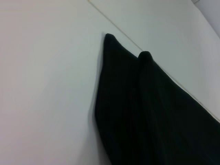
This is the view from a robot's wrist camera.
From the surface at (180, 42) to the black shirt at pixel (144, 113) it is 328 mm.
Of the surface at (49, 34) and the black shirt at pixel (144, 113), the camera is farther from the black shirt at pixel (144, 113).
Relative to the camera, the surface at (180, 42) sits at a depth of 522 mm.
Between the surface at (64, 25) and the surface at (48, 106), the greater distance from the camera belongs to the surface at (64, 25).
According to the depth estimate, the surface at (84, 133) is 195 mm from the camera.
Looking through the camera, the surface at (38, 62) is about 190 mm away.
